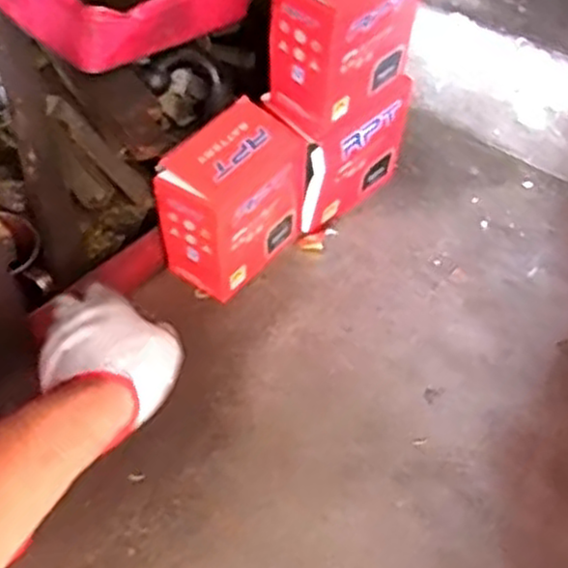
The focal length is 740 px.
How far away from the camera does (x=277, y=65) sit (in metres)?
0.71

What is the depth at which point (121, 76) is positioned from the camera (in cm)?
78.1

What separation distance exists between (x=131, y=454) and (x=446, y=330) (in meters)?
0.33

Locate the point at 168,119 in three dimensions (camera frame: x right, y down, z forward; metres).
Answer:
(-0.128, -0.183, 0.823)

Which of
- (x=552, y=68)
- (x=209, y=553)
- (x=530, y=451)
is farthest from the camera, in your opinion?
(x=552, y=68)

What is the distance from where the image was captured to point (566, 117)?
85.4 cm

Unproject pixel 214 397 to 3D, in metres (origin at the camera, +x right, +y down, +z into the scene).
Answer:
(-0.064, 0.106, 0.698)

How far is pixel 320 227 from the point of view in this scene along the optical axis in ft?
2.71

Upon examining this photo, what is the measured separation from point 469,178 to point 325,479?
0.43 m

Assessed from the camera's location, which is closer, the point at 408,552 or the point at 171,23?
the point at 408,552

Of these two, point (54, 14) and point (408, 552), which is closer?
point (408, 552)

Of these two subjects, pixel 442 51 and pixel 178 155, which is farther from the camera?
pixel 442 51

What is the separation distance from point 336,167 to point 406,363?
0.21 meters

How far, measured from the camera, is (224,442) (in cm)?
67.1

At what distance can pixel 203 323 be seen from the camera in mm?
746

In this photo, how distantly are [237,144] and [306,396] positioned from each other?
0.813 feet

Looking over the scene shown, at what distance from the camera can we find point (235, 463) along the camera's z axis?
0.66 m

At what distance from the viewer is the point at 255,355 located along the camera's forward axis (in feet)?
2.38

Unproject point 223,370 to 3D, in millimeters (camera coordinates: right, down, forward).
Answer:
(-58, 83, 715)

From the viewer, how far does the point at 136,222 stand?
0.78 meters

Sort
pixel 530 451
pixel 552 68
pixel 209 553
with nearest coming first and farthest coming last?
pixel 209 553 < pixel 530 451 < pixel 552 68

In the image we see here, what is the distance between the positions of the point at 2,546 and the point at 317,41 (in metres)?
0.48

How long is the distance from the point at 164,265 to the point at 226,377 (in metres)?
0.15
